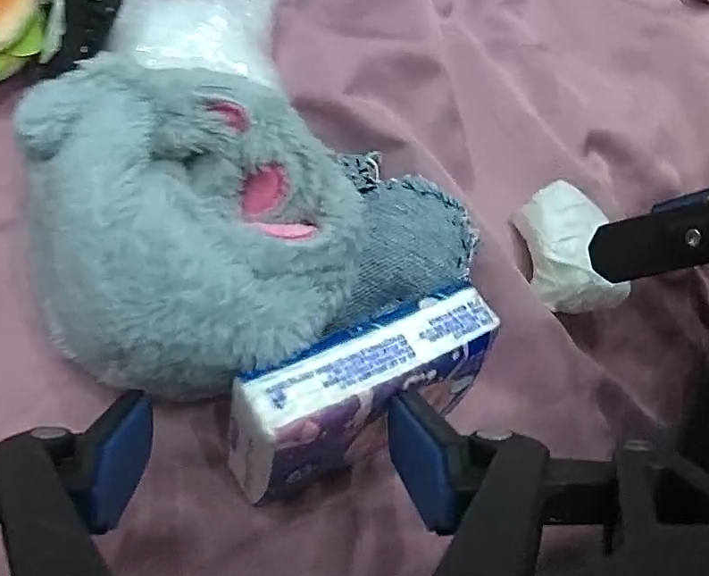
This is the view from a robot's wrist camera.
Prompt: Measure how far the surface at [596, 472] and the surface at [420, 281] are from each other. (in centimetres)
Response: Around 11.0 centimetres, point to point.

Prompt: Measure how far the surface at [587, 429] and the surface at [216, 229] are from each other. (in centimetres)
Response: Around 15.6 centimetres, point to point.

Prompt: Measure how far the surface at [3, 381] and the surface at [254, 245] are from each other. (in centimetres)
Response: Around 9.2 centimetres, point to point.

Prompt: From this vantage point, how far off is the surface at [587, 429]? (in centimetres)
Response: I'd estimate 23.1 centimetres.

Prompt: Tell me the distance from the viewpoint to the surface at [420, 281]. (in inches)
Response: 7.9 inches.

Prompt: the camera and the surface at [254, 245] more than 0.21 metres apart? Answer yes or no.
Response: No.

